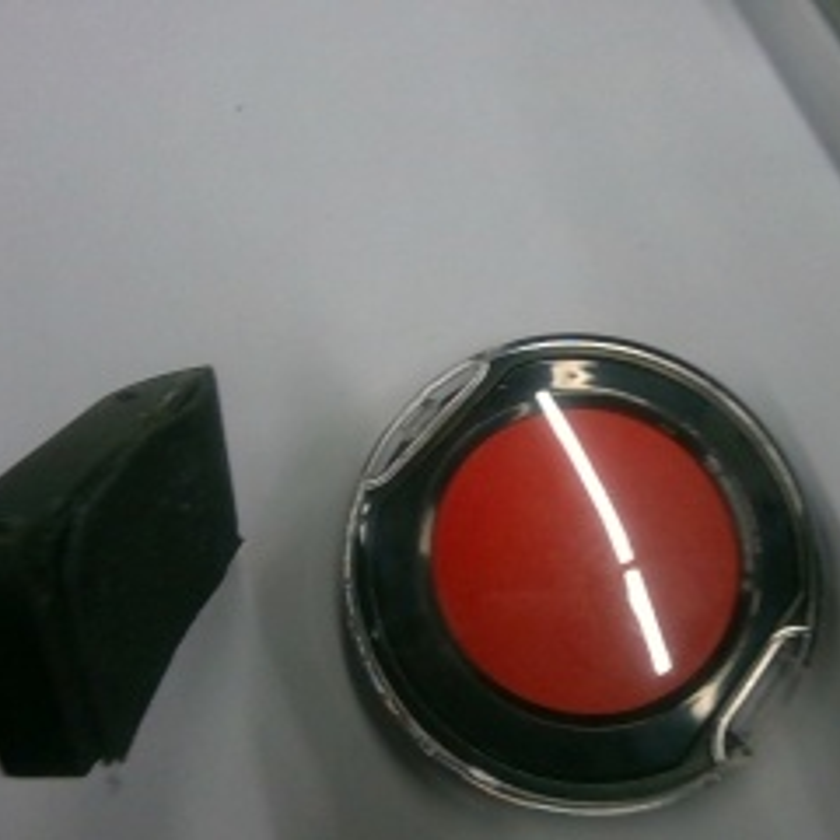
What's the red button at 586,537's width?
3.9 cm
